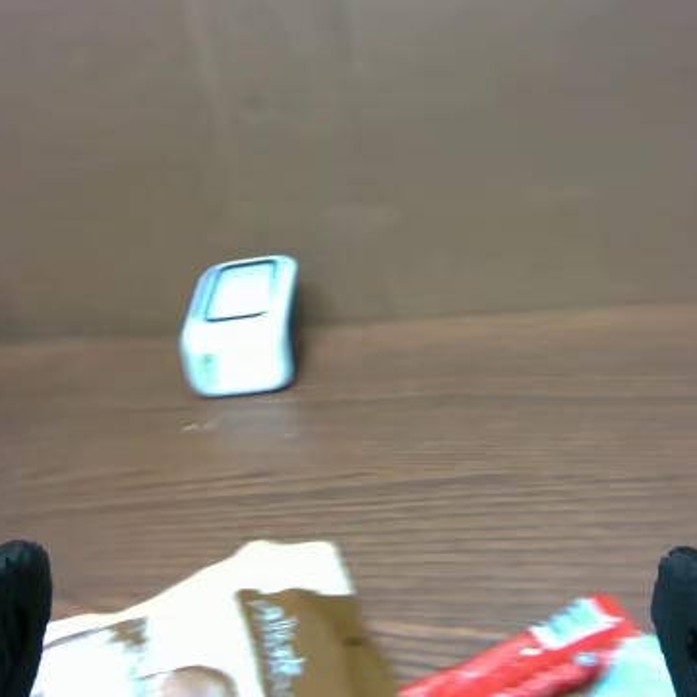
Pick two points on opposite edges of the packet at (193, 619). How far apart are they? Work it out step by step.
Actual size ~ 15.2 cm
Edge pixels: (60, 619), (361, 619)
Apparent size = 361 - 60 = 301 px
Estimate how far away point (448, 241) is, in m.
0.61
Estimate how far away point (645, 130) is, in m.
0.52
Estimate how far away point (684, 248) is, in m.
0.56
